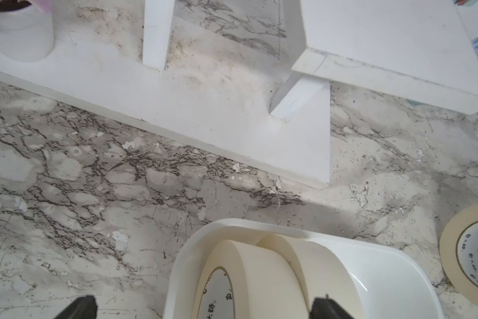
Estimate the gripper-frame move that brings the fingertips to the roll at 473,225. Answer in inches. The gripper should go 12.8 in to the right, 4.1 in down and 6.9 in forward.
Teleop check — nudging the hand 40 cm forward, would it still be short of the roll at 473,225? No.
